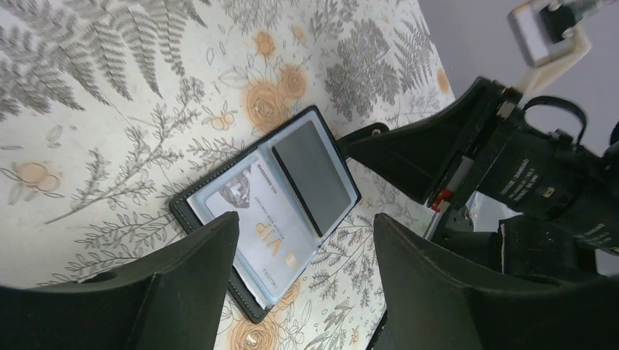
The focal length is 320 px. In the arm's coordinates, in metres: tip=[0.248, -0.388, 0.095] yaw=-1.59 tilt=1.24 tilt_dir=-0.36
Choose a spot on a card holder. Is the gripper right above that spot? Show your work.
Card holder: at (308, 160)
Spot straight below the gripper: (218, 227)
Error right in the picture: about 0.068 m
Error up in the picture: about 0.057 m
Picture right, in the arm's axes = (cos(yaw), sin(yaw)) = (cos(-1.59), sin(-1.59)) = (-0.019, -1.000)
Picture up, in the arm's axes = (-sin(yaw), cos(yaw)) = (1.000, -0.019)
Move = error right * picture right + error up * picture up = 0.068 * (-0.019, -1.000) + 0.057 * (1.000, -0.019) = (0.056, -0.069) m
New position = tip + move = (0.248, -0.388) + (0.056, -0.069) = (0.304, -0.457) m
Length of the move = sqrt(0.056^2 + (-0.069)^2) = 0.089 m
Lined up (within 0.02 m)? 0.089 >= 0.02, so no
